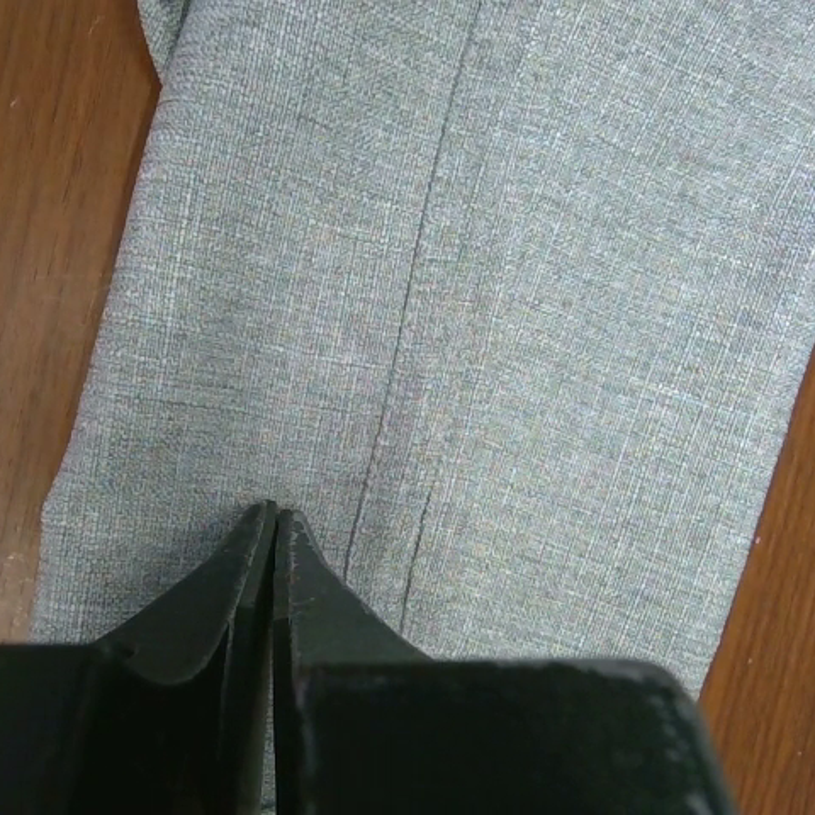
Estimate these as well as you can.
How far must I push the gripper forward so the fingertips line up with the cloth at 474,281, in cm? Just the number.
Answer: 4.1
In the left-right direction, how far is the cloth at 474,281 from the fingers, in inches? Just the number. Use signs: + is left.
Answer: -1.8
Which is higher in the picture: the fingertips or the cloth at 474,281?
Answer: the cloth at 474,281
